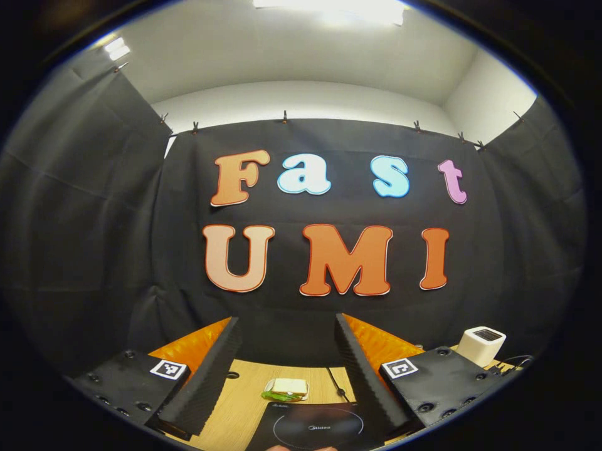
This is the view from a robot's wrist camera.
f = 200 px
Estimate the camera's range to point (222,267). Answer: It's 77.9 cm away.
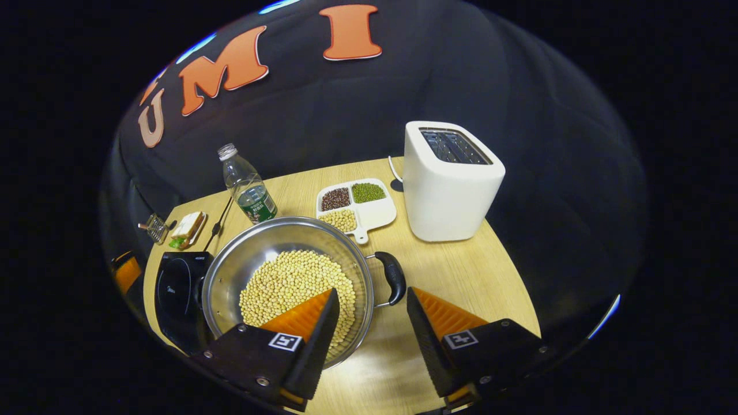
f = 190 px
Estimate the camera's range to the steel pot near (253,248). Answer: It's 27.8 cm away.
